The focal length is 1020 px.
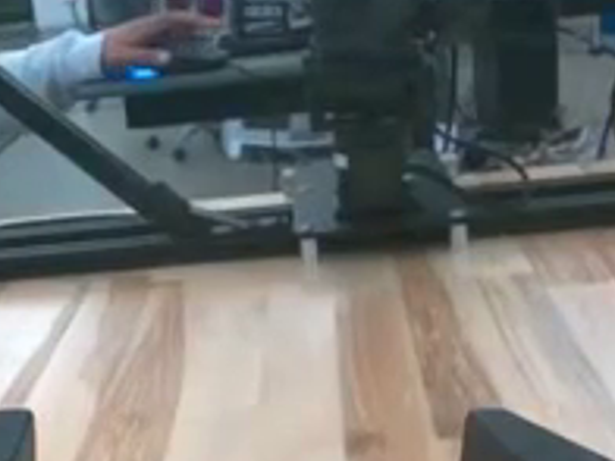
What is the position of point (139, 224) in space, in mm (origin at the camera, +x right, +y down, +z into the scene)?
(-136, -5, 810)

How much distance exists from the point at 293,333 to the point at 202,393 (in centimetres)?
8.8

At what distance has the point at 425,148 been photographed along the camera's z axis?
790 millimetres

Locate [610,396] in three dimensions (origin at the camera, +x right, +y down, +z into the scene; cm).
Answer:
(14.5, 8.2, 52.3)

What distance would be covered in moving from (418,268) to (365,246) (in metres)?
0.061

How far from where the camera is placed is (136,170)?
776mm

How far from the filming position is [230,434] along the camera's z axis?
513mm

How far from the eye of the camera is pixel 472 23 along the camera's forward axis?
1.948 feet

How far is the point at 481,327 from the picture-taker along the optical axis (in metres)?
0.615

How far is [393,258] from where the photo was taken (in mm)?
746

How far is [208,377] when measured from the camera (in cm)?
57.6

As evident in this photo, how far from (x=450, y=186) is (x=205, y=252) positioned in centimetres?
18.7

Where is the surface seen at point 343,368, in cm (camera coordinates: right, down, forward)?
(1.8, 7.7, 57.7)

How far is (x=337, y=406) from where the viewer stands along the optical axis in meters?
0.535

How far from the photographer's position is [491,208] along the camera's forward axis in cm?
77.9
